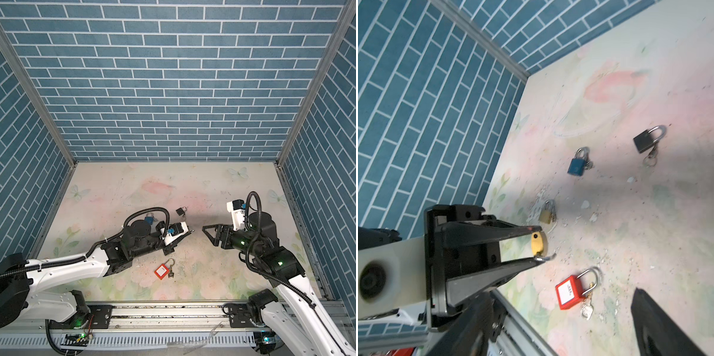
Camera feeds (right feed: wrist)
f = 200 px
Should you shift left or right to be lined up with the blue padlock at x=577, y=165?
right

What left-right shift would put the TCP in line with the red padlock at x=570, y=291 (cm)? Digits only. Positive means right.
2

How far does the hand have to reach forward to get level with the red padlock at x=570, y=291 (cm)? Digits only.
17

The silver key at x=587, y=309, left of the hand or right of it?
right

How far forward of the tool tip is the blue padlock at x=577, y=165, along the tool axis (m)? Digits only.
0.35

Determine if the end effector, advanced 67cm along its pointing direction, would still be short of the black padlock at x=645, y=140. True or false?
False.

